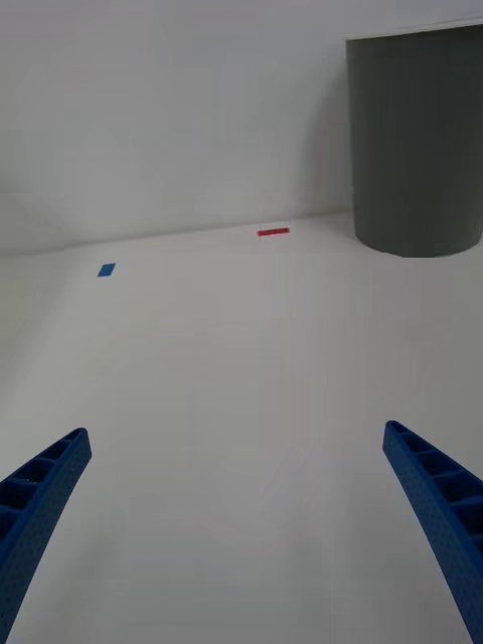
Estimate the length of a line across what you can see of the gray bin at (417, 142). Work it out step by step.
Real size: about 22.8 cm
Edge pixels: (414, 32), (414, 257)
Size in pixels = 257 - 32 = 225 px
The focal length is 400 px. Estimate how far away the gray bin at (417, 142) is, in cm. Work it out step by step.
Depth = focal length * real size / size in pixels = 400 * 22.8 / 225 = 40.5 cm
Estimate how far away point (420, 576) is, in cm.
20.6
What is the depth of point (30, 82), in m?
0.50
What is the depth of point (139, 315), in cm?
44.7
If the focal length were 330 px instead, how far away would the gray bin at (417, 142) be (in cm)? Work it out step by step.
Depth = focal length * real size / size in pixels = 330 * 22.8 / 225 = 33.4 cm
